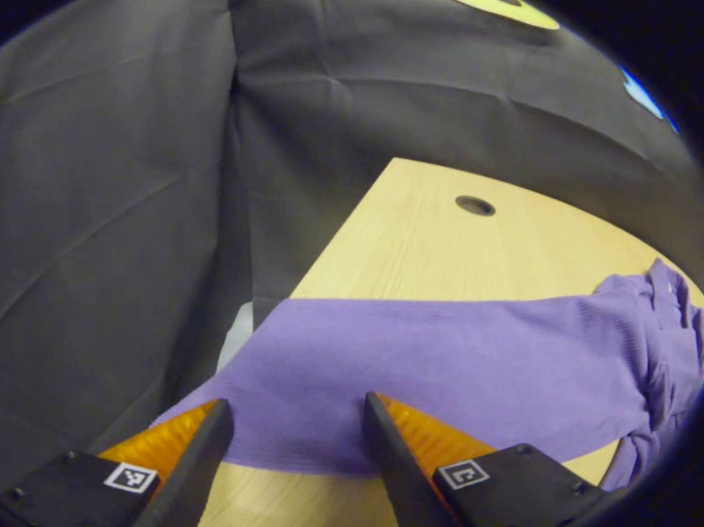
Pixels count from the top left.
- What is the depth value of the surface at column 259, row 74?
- 19.1 inches
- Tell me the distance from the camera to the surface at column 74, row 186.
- 9.4 inches
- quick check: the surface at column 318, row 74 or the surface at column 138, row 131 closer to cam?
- the surface at column 138, row 131
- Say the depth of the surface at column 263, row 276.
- 34.3 inches
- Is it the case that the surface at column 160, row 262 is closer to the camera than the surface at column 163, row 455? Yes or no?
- no
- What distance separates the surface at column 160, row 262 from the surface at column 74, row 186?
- 9.7 inches
